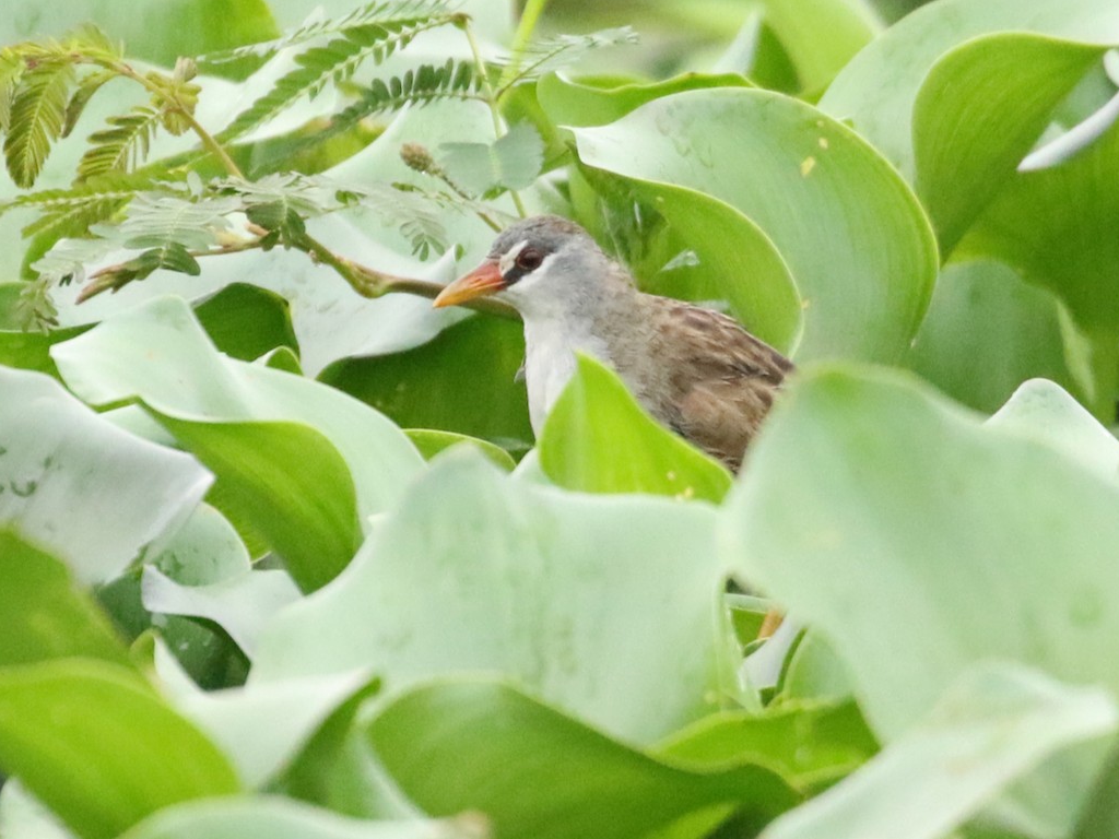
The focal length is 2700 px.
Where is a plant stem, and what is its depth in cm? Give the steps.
Position in the image: (395, 282)
Endpoints: (310, 256), (518, 317)
Span in the image = sqrt((518 - 310)^2 + (317 - 256)^2) = 217 px
Actual span ≈ 6.6 cm
Depth = focal length * actual span / span in the image = 2700 * 6.6 / 217 = 82.1 cm
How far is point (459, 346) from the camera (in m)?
0.854
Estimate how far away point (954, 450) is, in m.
0.534
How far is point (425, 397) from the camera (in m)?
0.826
